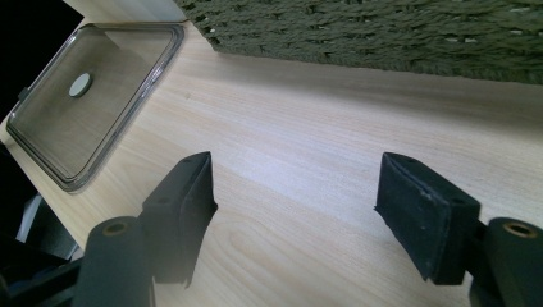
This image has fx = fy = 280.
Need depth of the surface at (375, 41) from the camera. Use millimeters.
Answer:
Approximately 146 millimeters.
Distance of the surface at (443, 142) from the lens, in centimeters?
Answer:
Roughly 13.1 centimeters from the viewpoint.
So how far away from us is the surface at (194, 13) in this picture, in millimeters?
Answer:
The camera is 213 millimeters from the surface at (194, 13).
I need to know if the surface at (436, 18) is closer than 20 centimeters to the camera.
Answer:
yes
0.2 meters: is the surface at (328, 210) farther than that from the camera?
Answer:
no
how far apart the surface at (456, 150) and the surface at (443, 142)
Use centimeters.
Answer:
Roughly 0.6 centimeters in a straight line.
